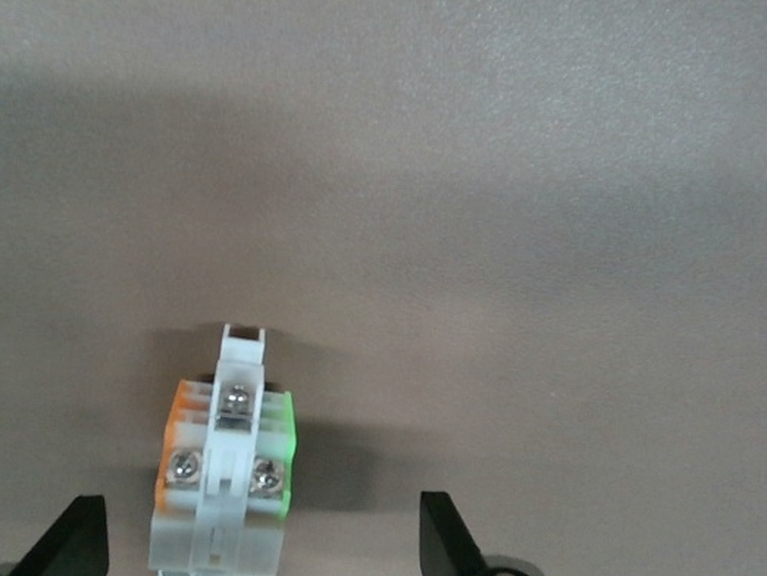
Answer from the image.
For alignment with the red button located at (224, 470), what lateral step should the arm take?
Answer:
0.006 m left.
